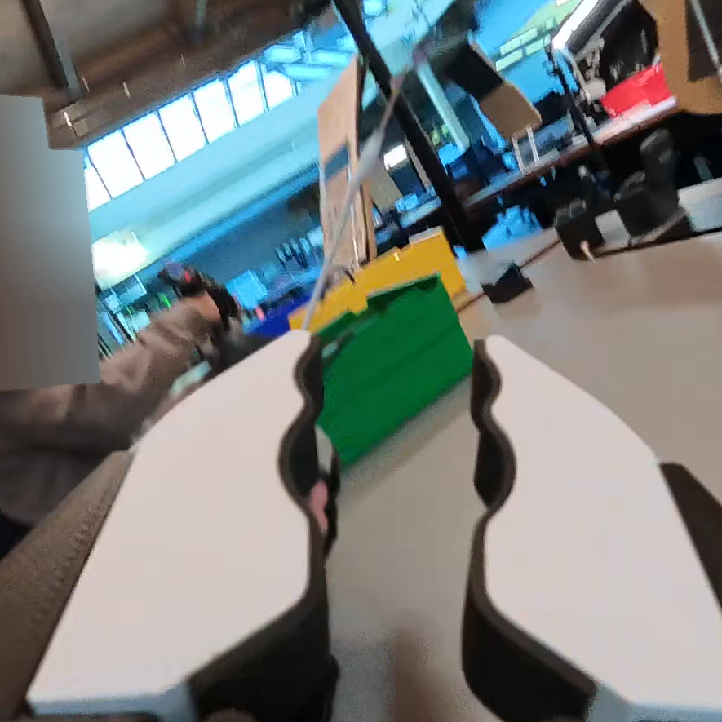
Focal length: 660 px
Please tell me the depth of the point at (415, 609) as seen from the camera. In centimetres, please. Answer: 33.8 cm
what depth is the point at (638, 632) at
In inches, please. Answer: 2.7 in
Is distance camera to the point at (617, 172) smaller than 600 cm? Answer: Yes
